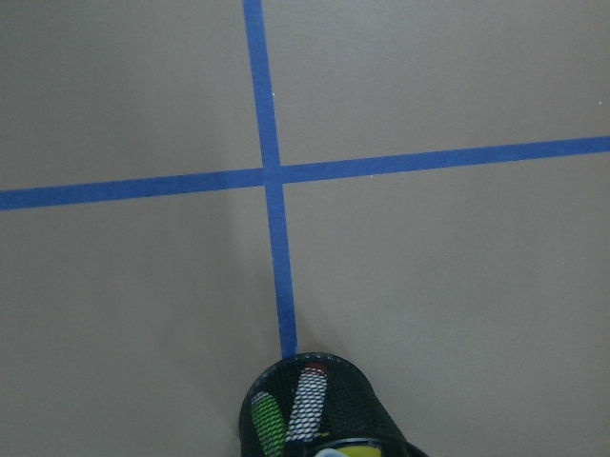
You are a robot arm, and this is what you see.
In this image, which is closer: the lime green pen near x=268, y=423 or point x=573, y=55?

The lime green pen near x=268, y=423.

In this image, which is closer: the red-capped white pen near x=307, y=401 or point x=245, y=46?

The red-capped white pen near x=307, y=401.

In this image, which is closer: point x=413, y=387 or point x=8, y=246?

Point x=8, y=246.

